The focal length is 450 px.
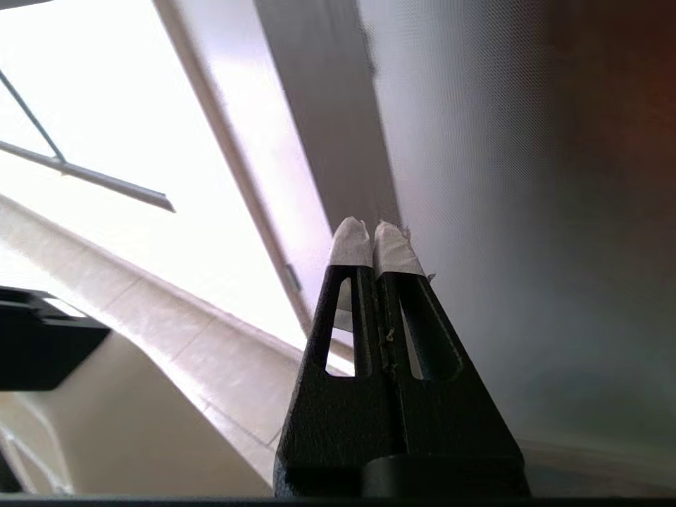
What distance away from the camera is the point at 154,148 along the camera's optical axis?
4.051 feet

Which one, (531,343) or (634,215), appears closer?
(634,215)

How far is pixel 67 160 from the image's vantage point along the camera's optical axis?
2163mm

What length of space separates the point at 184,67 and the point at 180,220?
25.74 inches

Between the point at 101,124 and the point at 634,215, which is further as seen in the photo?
the point at 101,124

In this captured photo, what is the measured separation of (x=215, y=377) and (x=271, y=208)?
0.85 meters

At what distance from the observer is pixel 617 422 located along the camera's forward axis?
0.53 m

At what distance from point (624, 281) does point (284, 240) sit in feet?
2.90

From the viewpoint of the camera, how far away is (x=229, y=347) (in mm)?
1784

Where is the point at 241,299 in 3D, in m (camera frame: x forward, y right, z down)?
(1.622, -0.342, 0.163)

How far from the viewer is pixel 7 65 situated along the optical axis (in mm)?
1849

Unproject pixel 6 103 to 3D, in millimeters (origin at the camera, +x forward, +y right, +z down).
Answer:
(2228, -1640, -740)

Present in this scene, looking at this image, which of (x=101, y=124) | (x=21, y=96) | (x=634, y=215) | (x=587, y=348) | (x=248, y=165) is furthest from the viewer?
(x=21, y=96)

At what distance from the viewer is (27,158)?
2392mm

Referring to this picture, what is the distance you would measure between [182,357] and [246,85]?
1268 millimetres

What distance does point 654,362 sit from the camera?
0.44m

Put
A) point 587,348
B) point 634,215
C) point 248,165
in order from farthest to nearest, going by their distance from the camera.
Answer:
point 248,165 > point 587,348 > point 634,215

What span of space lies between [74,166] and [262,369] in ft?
4.39

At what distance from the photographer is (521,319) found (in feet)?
1.71

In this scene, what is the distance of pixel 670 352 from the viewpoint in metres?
0.42

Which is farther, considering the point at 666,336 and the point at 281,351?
the point at 281,351

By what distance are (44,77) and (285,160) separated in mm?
1262

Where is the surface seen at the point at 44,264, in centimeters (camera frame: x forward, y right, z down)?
(263.5, -171.3, 6.4)
